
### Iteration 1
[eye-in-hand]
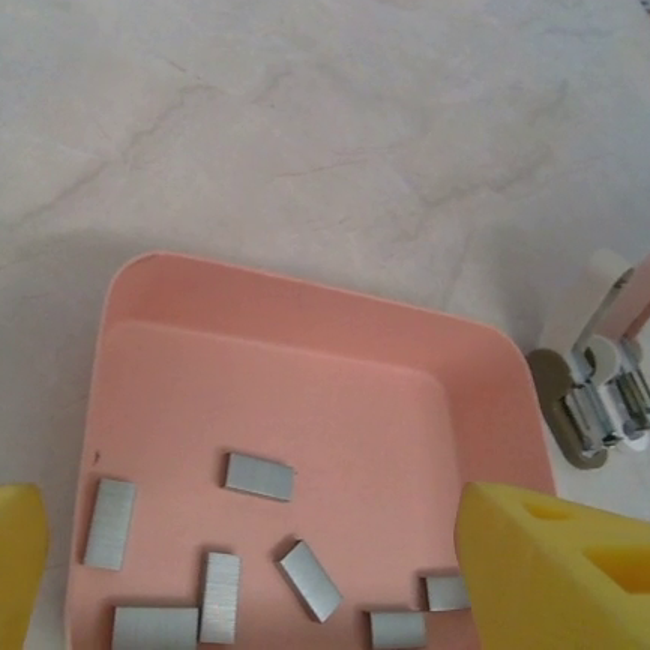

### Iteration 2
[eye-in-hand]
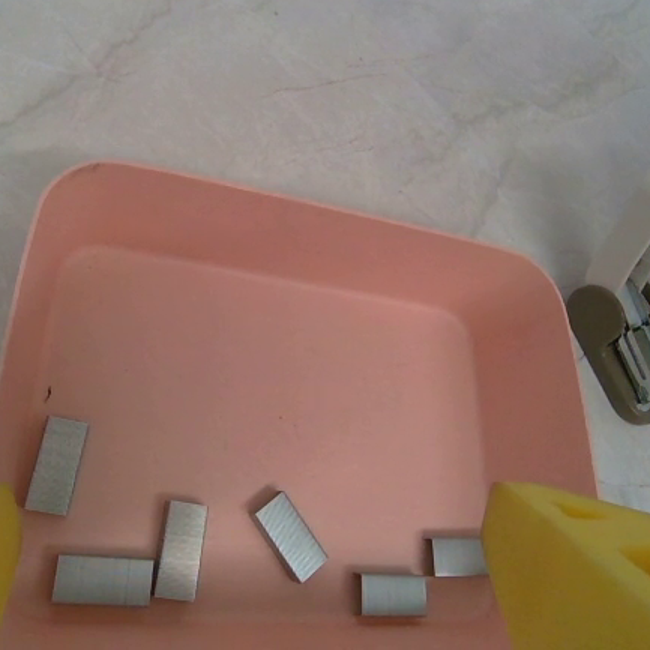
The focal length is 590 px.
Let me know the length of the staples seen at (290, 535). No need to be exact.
26 mm
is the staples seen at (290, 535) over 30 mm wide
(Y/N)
N
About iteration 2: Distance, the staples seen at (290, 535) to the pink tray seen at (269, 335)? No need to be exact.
67 mm
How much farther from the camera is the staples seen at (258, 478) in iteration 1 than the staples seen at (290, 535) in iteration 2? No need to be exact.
31 mm
